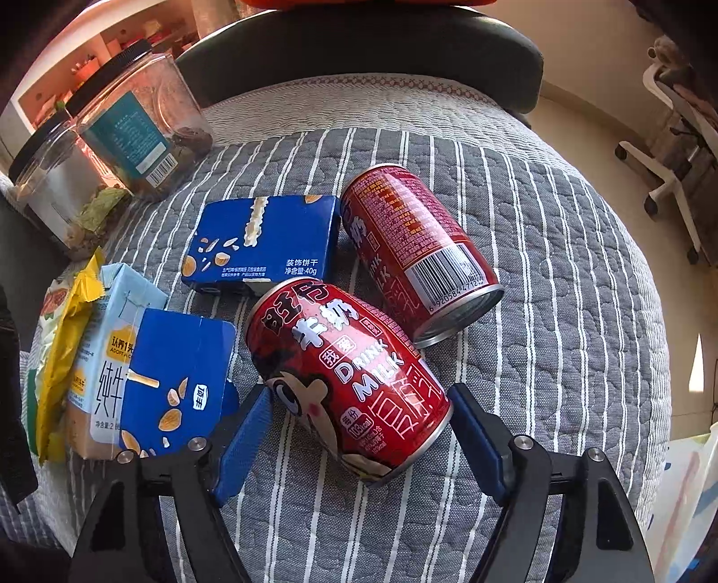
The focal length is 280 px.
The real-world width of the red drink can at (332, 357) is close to 5.3 cm.
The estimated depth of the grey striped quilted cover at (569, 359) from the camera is 13.0 cm.
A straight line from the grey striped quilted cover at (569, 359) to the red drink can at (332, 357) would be 14.1 cm long.
